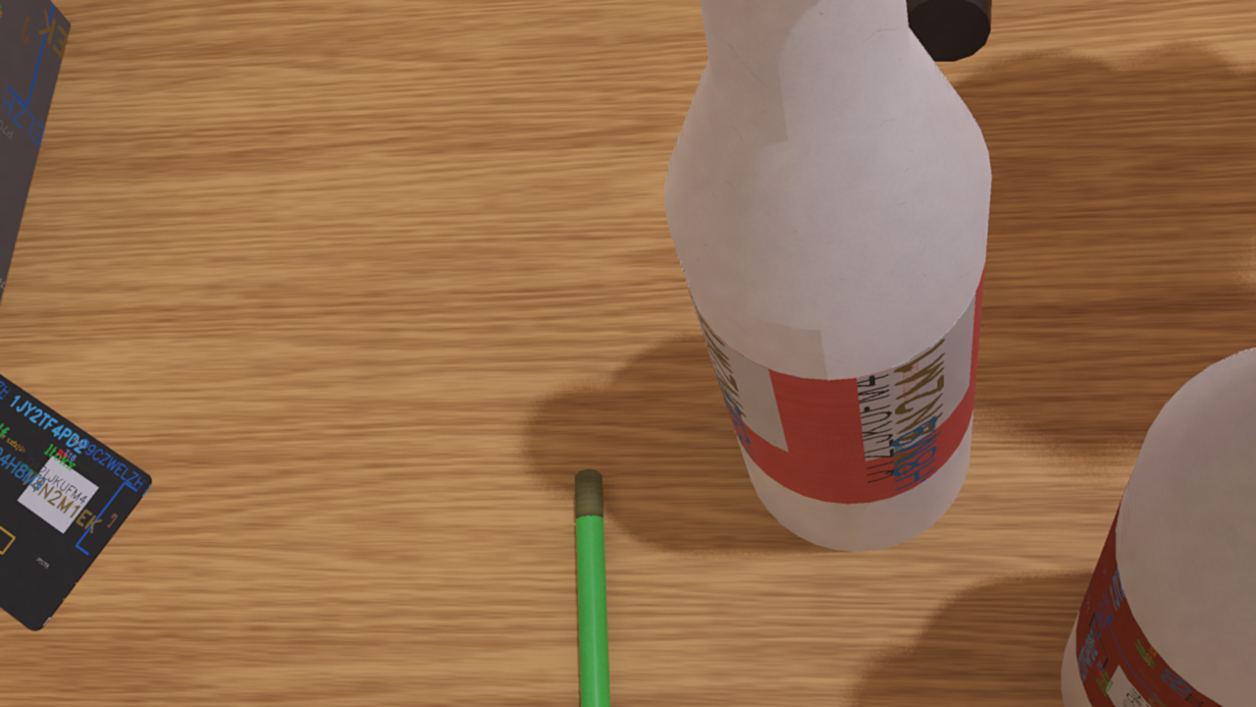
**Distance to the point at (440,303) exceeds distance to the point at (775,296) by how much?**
0.180 m

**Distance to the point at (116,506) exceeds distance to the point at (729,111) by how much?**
0.194 m

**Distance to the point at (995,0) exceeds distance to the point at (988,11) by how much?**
0.082 m

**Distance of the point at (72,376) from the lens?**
0.448 m

